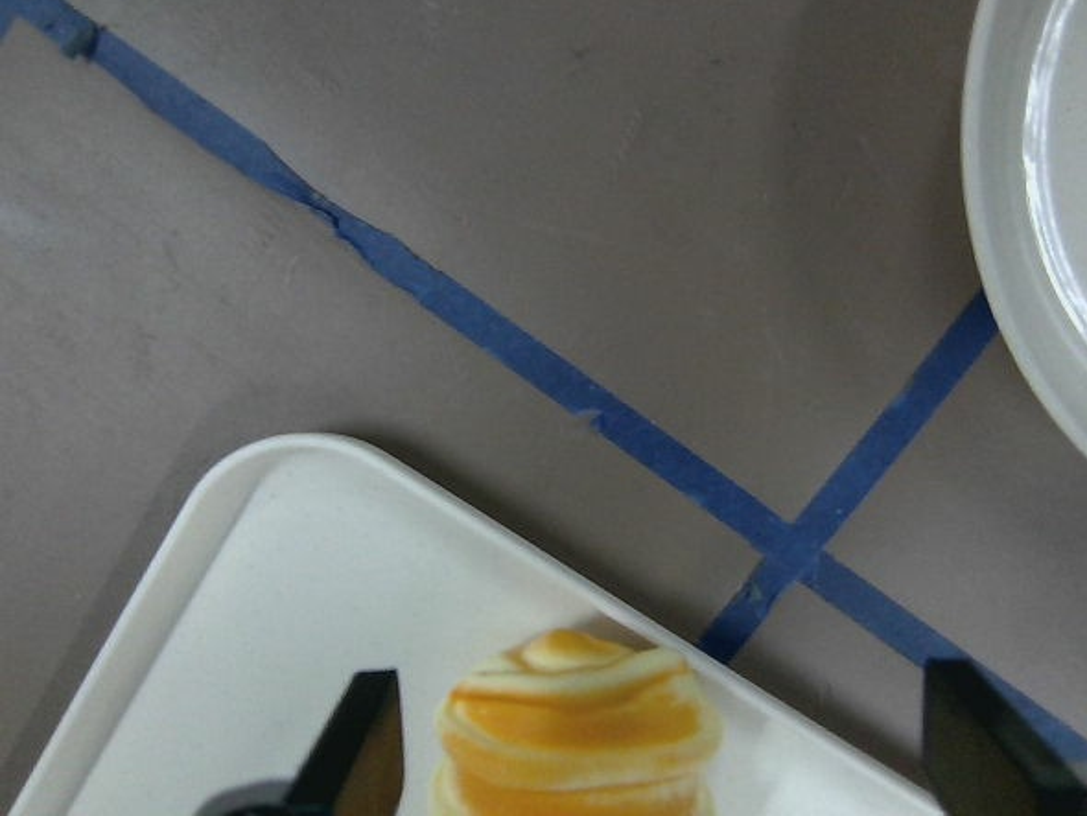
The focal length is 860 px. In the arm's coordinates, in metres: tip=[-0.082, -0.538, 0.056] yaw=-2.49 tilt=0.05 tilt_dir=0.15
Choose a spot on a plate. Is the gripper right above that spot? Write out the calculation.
Plate: at (1071, 105)
Where the gripper would land: (650, 583)
Error right in the picture ≈ 0.092 m
Error up in the picture ≈ 0.111 m
Picture right, in the arm's axes = (cos(yaw), sin(yaw)) = (cos(-2.49), sin(-2.49)) = (-0.795, -0.606)
Picture up, in the arm's axes = (-sin(yaw), cos(yaw)) = (0.606, -0.795)
Move = error right × picture right + error up × picture up = 0.092 × (-0.795, -0.606) + 0.111 × (0.606, -0.795) = (-0.006, -0.144) m
Goal = tip + move = (-0.082, -0.538) + (-0.006, -0.144) = (-0.088, -0.682) m
Distance to move = √((-0.006)² + (-0.144)²) = 0.144 m
Lined up (within 0.02 m)? 0.144 ≥ 0.02, so no
